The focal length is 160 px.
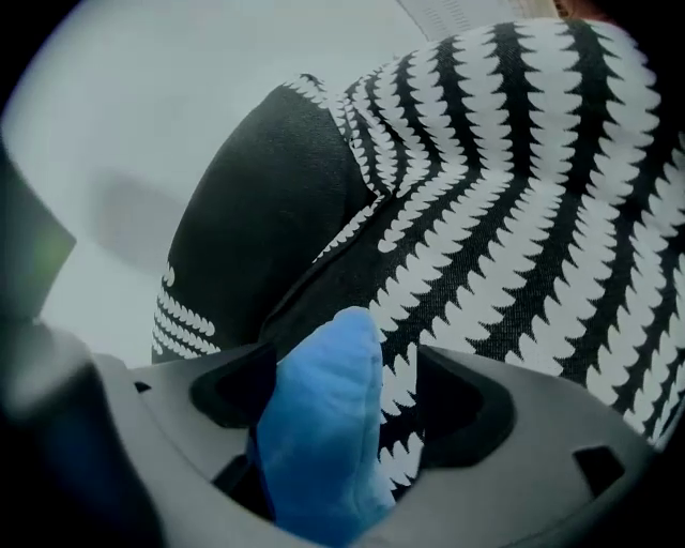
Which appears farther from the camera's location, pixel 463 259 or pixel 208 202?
pixel 208 202

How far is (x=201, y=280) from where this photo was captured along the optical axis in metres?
0.262

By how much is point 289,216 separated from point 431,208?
0.733ft

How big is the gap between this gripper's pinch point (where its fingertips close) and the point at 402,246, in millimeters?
138

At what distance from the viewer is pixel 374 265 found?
213 mm

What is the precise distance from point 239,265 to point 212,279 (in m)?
0.068

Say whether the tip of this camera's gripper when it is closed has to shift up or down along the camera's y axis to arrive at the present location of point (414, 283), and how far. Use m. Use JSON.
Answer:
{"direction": "up", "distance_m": 0.041}

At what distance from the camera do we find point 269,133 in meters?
0.209

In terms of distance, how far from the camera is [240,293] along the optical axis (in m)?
0.289

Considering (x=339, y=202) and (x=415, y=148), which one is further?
(x=339, y=202)

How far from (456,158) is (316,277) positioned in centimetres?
29.3

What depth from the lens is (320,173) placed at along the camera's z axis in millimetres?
251

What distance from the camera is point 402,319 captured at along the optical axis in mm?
150

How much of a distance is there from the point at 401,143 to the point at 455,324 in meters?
0.264

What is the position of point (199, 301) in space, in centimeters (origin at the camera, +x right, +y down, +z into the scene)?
(-30.4, 6.4, 27.2)

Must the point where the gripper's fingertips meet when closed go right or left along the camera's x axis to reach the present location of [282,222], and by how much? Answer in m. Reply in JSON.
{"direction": "left", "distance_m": 0.101}

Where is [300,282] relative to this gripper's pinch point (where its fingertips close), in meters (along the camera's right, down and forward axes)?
(-0.079, -0.032, 0.203)

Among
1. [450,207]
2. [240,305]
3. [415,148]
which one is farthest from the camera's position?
[240,305]

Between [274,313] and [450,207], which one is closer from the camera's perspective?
[450,207]

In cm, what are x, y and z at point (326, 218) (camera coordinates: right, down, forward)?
(-3.1, -9.5, 28.5)

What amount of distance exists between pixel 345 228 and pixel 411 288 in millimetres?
184

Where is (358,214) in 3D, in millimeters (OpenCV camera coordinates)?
(26, -105, 289)

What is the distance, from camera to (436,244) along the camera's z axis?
16.1 centimetres

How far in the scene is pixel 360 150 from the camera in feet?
0.801

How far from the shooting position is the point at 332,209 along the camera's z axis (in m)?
0.281

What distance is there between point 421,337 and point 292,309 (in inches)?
9.43

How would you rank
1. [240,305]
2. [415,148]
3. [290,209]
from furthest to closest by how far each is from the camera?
1. [240,305]
2. [290,209]
3. [415,148]
